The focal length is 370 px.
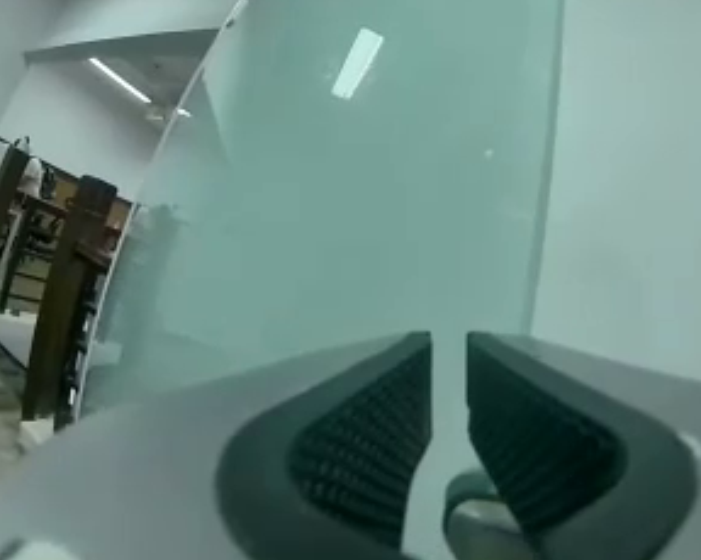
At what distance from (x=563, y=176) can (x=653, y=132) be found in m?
0.244

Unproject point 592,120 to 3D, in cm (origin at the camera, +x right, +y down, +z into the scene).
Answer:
(52.0, -32.5, 62.5)

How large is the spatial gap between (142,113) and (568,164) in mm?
4332

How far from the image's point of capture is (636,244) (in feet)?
1.901

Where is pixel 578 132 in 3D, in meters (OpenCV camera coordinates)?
(0.482, -0.297, 0.638)

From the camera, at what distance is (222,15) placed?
131.5cm

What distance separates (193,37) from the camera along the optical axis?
143.9 cm

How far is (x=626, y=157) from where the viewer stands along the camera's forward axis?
1.943 feet

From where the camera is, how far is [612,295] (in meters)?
0.596

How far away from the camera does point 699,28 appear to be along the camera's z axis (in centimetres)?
50.9

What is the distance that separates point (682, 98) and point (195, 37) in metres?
1.871

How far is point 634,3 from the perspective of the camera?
0.585 meters

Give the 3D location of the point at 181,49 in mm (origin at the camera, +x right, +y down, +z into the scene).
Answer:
(-896, -1039, 1570)

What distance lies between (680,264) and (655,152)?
0.818 feet

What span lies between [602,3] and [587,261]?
722 millimetres

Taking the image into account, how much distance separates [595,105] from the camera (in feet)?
2.047

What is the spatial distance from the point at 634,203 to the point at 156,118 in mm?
4537

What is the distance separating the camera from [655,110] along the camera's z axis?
1.855 ft
